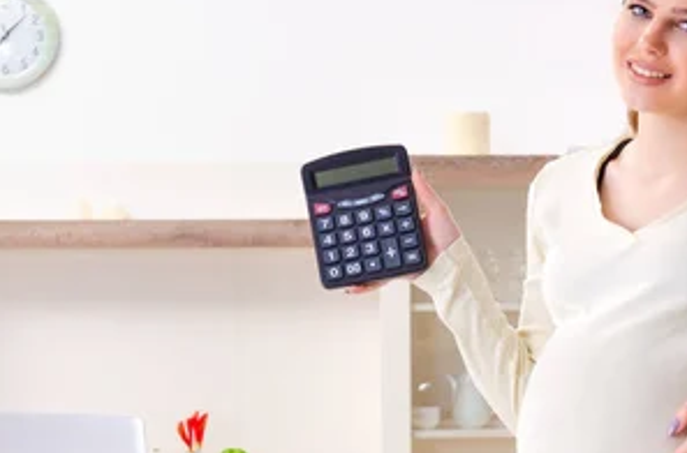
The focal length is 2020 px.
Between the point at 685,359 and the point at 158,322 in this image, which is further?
the point at 158,322

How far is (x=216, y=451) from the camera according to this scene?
5.16m

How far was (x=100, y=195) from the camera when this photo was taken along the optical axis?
5.20 meters

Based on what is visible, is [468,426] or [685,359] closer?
[685,359]

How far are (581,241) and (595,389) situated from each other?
152mm

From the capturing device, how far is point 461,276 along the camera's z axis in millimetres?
2005

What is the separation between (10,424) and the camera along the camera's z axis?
2.00m

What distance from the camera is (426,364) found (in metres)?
4.90

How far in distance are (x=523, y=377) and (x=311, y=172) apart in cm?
30

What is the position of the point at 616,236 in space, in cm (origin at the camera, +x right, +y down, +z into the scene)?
(25, 1, 186)

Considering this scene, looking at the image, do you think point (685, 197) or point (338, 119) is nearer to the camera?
point (685, 197)

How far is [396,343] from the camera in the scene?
16.0 feet

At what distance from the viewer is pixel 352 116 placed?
17.1ft

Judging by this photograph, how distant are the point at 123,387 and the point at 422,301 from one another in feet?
2.76

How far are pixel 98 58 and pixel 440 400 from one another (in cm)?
127

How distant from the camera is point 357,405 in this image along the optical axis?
5195 mm

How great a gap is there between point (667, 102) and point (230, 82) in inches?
134

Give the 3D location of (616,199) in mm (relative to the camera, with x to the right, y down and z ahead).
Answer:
(262, -26, 1933)

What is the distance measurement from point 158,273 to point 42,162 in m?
0.41

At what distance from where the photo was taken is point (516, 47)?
525cm

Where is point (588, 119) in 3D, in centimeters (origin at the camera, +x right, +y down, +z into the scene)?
(64, -28, 523)
